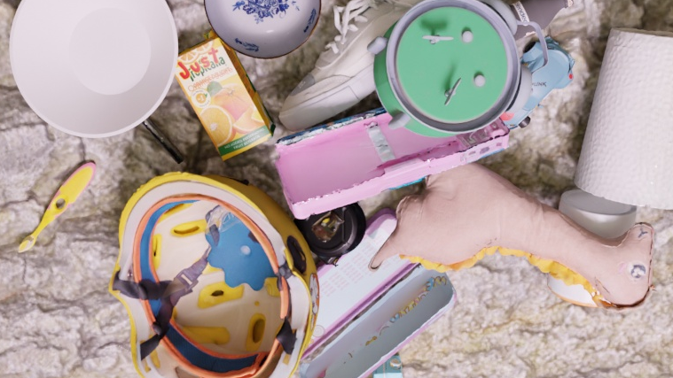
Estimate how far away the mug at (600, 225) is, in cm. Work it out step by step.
Edge pixels: (601, 198), (569, 302)
True size ≈ 11.8 cm
Size in the image = √((601 − 569)² + (302 − 198)²) = 109 px
Focal length ≈ 810 px
Distance = focal length × true size ÷ size in the image = 810 × 11.8 ÷ 109 = 87.7 cm
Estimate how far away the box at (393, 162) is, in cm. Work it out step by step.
Edge pixels: (283, 192), (503, 122)
True size ≈ 22.5 cm
Size in the image = √((503 − 283)² + (192 − 122)²) = 231 px
Distance = focal length × true size ÷ size in the image = 810 × 22.5 ÷ 231 = 78.9 cm
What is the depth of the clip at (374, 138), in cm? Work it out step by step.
Edge pixels: (322, 124), (422, 180)
True size ≈ 12.2 cm
Size in the image = √((422 − 322)² + (180 − 124)²) = 115 px
Distance = focal length × true size ÷ size in the image = 810 × 12.2 ÷ 115 = 85.9 cm
